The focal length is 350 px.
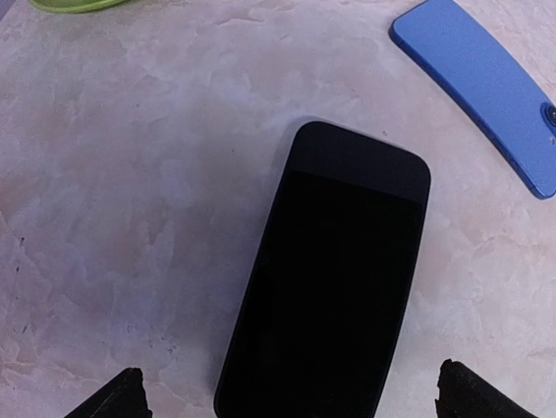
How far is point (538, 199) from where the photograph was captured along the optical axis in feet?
0.560

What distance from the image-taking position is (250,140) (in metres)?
0.168

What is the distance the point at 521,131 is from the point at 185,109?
7.72 inches

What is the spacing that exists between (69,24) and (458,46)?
25.5 centimetres

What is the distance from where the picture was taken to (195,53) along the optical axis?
7.01 inches

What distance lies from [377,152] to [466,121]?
0.068m

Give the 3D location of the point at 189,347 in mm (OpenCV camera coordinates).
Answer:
(-40, 62, 144)

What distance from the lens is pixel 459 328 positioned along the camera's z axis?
152mm

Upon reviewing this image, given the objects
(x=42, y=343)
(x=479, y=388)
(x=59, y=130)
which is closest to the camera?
(x=479, y=388)

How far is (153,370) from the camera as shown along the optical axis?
0.462 feet

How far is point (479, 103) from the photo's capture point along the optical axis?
6.88 inches

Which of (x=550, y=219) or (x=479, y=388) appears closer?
(x=479, y=388)

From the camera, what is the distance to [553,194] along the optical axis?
16.5 centimetres

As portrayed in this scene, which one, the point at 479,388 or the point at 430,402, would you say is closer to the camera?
the point at 479,388

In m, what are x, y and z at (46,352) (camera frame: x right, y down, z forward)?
(-0.118, 0.071, 0.138)

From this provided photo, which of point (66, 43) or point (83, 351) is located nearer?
point (83, 351)

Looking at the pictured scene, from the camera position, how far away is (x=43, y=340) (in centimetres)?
13.9

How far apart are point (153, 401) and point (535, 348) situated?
0.681 feet

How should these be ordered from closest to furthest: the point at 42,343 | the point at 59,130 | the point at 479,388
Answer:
the point at 479,388 < the point at 42,343 < the point at 59,130

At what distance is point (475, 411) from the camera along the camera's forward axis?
0.225ft

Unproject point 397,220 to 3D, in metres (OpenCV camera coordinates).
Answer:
(0.055, 0.005, 0.155)

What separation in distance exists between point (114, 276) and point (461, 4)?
287mm
